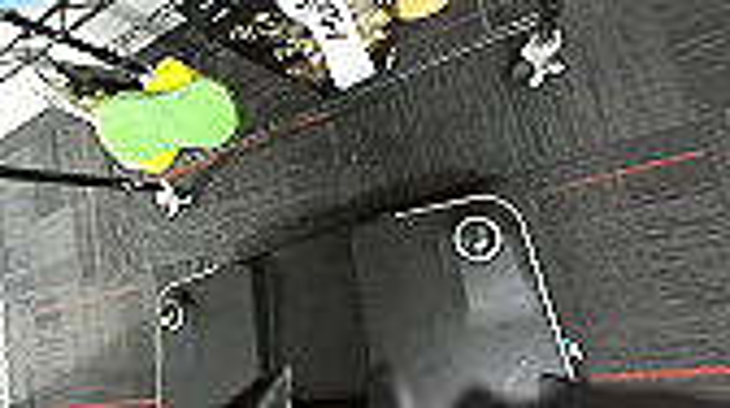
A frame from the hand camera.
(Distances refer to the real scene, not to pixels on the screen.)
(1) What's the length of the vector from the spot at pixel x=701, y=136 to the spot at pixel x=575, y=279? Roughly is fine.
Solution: 30 cm
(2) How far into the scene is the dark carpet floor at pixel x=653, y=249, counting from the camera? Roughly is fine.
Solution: 62 cm
